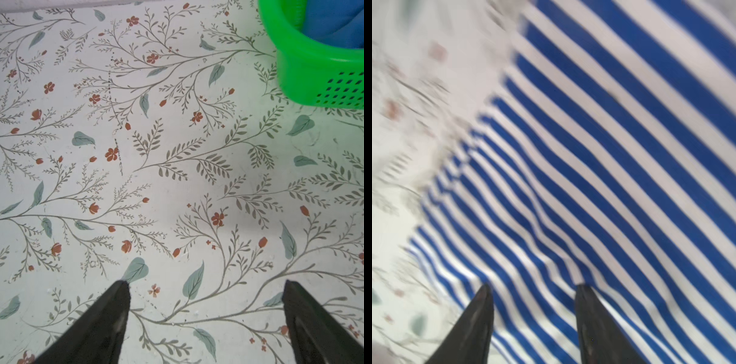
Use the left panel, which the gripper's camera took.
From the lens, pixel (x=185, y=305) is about 191 millimeters away.
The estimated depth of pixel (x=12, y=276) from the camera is 239 millimeters.
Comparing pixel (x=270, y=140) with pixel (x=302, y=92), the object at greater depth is pixel (x=270, y=140).
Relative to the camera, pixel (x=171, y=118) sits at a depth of 245 millimeters.
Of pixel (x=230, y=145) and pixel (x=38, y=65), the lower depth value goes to pixel (x=230, y=145).
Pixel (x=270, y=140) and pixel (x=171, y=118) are 117 millimeters apart.
